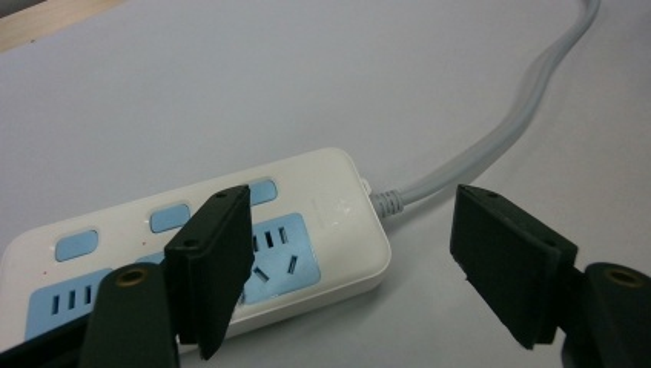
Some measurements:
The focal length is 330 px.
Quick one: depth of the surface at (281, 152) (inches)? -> Roughly 8.2 inches.
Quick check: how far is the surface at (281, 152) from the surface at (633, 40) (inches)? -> About 11.4 inches apart.
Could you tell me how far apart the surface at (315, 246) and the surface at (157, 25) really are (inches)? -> About 9.7 inches.
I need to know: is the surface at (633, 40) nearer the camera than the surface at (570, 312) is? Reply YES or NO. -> NO
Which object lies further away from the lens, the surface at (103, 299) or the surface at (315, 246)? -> Looks like the surface at (315, 246).
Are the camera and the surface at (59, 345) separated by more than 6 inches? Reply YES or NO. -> NO
